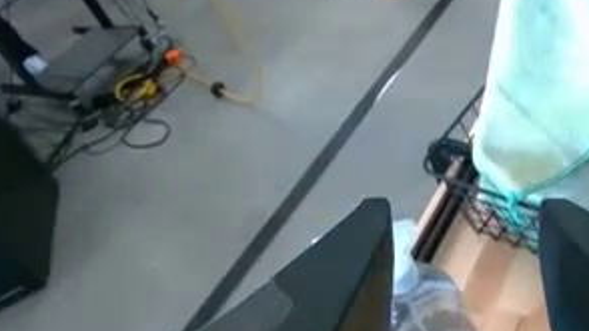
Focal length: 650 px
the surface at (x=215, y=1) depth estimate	3.64 meters.
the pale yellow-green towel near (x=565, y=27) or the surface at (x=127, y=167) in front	The pale yellow-green towel near (x=565, y=27).
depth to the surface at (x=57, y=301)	2.40 meters.
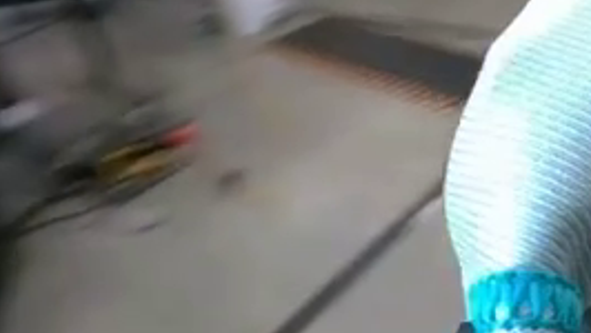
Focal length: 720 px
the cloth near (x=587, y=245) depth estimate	0.09 meters.
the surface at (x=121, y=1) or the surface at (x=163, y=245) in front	The surface at (x=163, y=245).
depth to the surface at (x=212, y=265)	2.41 meters.
